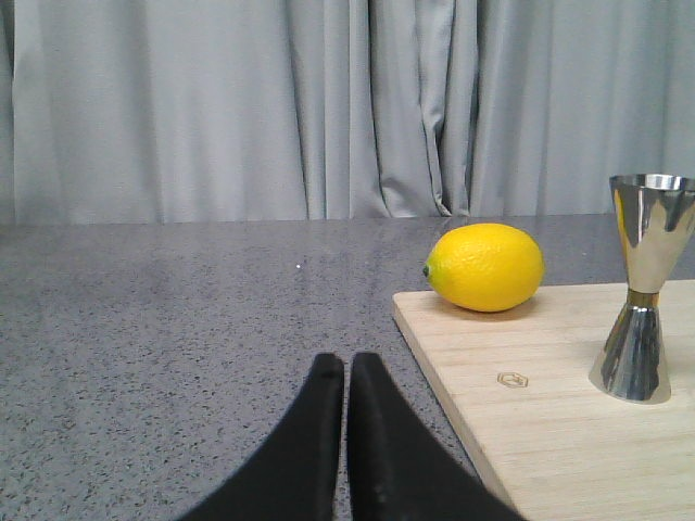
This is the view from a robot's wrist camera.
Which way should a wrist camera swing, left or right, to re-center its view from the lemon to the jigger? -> right
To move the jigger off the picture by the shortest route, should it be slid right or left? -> right
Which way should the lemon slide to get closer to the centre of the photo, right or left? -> left
